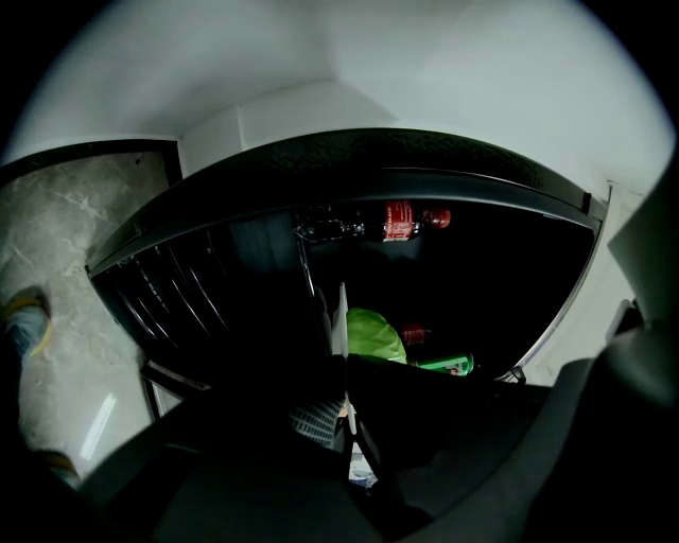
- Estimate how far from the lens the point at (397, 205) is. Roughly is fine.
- 15 cm
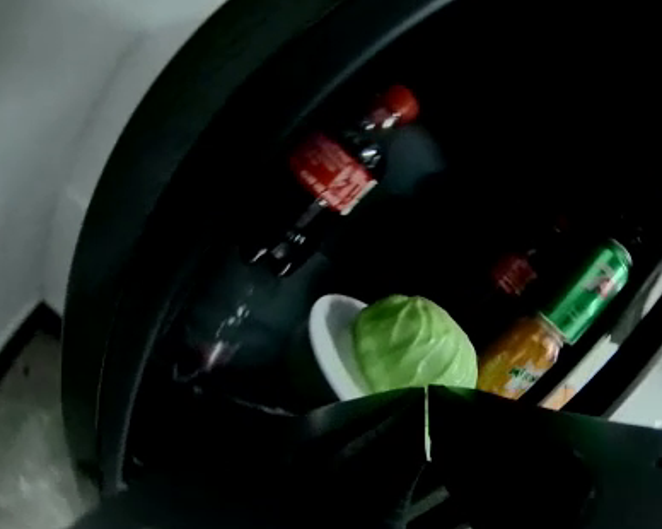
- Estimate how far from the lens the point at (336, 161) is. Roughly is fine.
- 15 cm
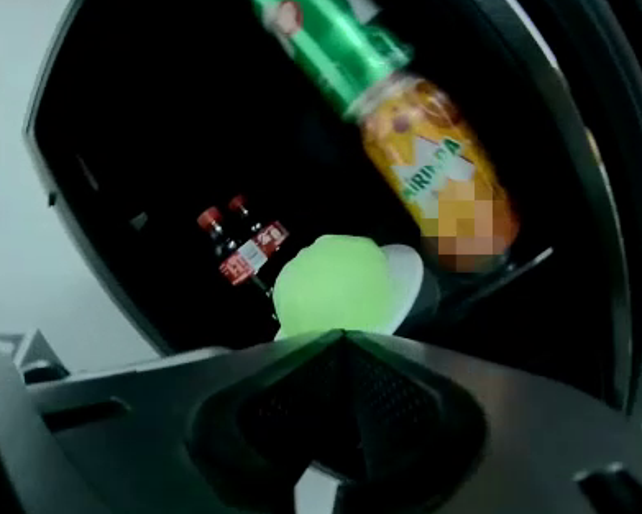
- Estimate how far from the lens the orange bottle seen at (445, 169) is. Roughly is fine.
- 11 cm
